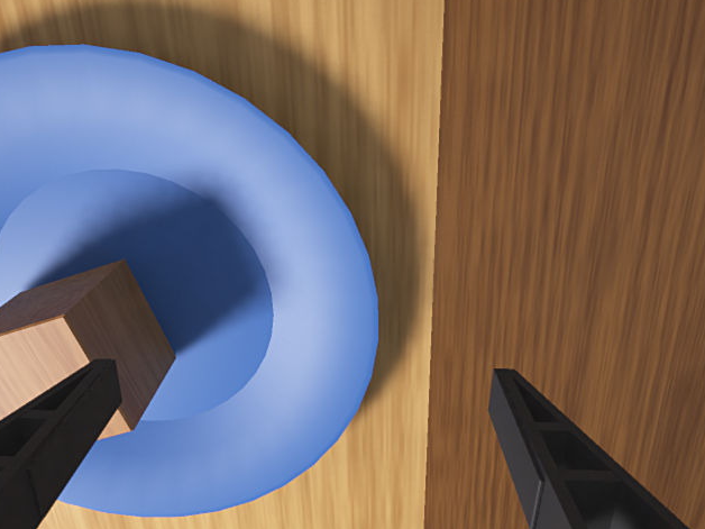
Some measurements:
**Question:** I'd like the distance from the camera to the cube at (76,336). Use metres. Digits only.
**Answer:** 0.189

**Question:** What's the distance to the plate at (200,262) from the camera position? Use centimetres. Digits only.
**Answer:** 23.4

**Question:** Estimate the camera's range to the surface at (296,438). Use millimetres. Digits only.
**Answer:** 255

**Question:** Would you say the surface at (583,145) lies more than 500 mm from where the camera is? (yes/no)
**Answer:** no

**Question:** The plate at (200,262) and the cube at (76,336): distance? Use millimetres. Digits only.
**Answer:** 60

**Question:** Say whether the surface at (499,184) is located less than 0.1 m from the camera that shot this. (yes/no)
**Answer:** no

